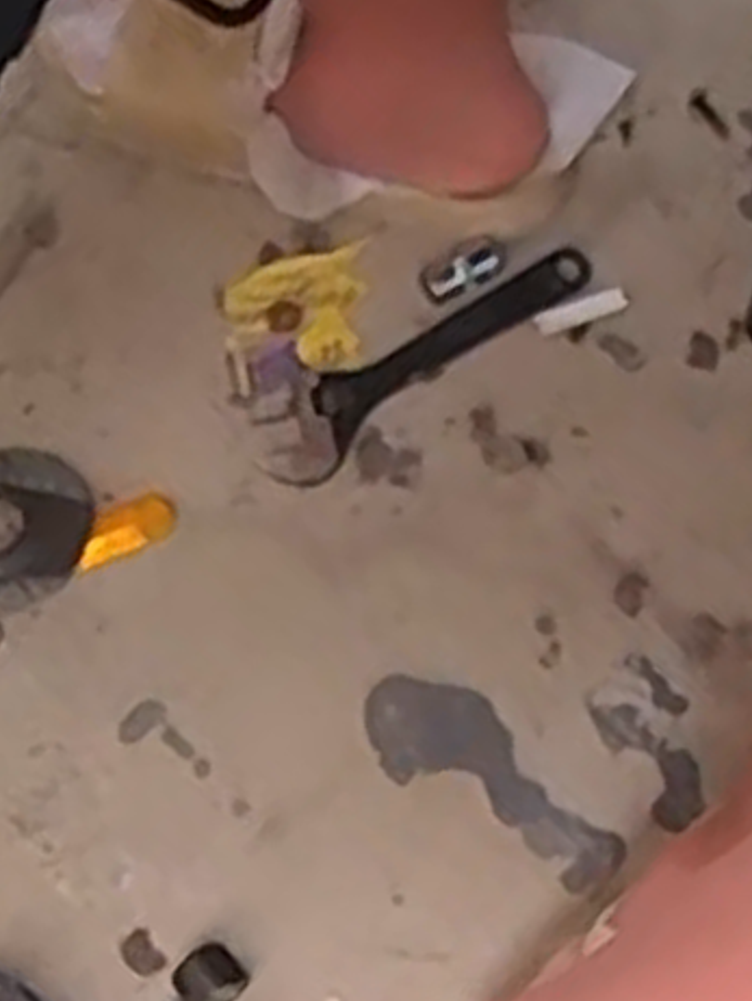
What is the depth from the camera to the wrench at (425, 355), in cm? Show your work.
Edge pixels: (266, 472), (568, 246)
Real size across the view ≈ 19.2 cm
Apparent size = √((568 − 266)² + (472 − 246)²) = 377 px
Focal length ≈ 1660 px
Depth = focal length × real size / apparent size = 1660 × 19.2 / 377 = 84.5 cm
